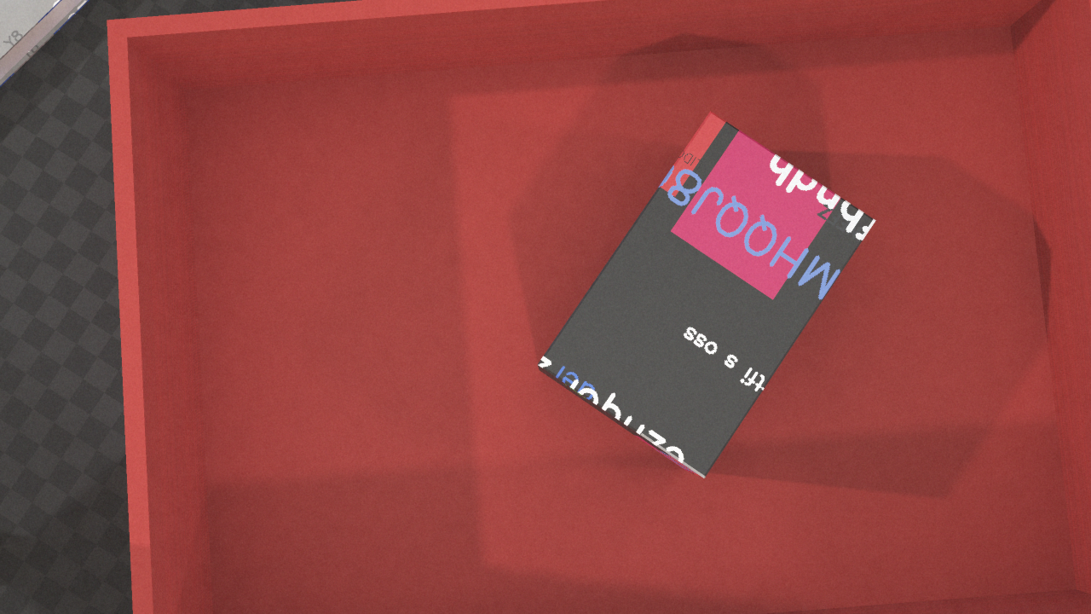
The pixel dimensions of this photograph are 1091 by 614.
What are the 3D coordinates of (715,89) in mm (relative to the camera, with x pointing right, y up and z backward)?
(75, 96, -509)

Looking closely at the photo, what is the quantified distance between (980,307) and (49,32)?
1.404 ft

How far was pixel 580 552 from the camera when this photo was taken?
49.1cm

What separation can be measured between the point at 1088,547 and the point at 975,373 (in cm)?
8.3

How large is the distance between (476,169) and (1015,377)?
0.819 feet

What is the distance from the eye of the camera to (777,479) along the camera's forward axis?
0.49 metres

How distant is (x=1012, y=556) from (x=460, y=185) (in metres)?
0.28

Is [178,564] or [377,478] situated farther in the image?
[377,478]

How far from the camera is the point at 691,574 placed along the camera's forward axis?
1.609 feet

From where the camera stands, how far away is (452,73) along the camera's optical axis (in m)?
0.51

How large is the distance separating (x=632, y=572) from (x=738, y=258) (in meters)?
0.14

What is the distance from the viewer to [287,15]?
43.9 centimetres

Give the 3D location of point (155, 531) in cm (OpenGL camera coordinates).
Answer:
(-14.5, -8.3, -42.9)

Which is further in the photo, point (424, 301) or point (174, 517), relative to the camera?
point (424, 301)

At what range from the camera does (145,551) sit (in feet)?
1.38

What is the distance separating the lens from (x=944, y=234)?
50.3 cm

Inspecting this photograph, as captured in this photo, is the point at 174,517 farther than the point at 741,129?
No

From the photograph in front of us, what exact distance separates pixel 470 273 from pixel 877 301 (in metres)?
0.18

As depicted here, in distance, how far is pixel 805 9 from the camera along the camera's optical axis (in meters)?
0.47

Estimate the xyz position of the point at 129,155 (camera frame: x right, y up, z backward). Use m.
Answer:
(-0.156, 0.057, -0.435)

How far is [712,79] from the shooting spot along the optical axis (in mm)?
510
